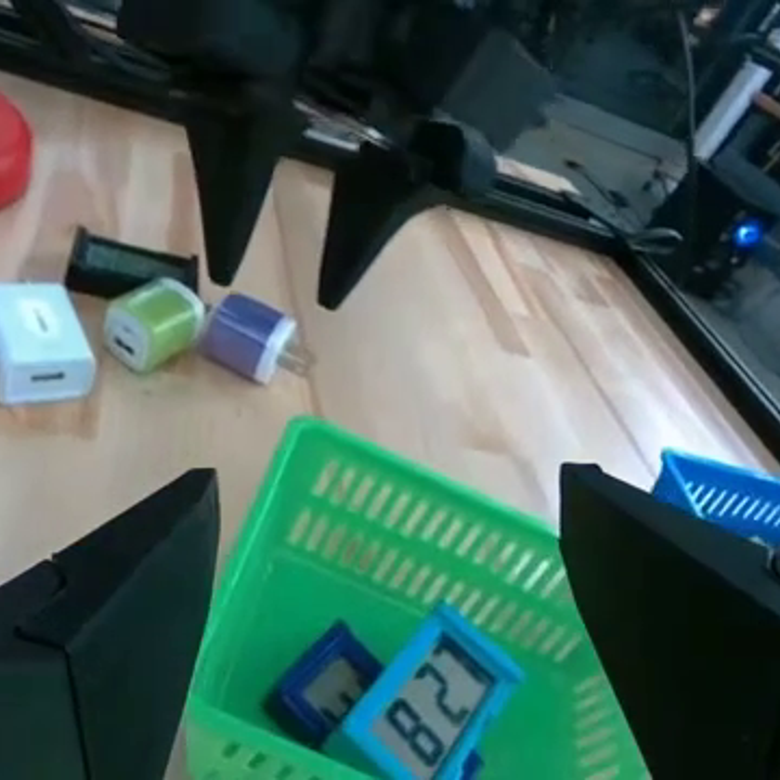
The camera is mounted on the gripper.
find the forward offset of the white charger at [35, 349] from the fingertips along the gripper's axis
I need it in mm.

About 159 mm along the axis.

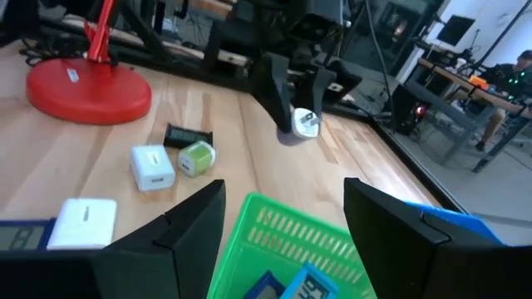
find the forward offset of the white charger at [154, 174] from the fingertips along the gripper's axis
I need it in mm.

About 153 mm along the axis.

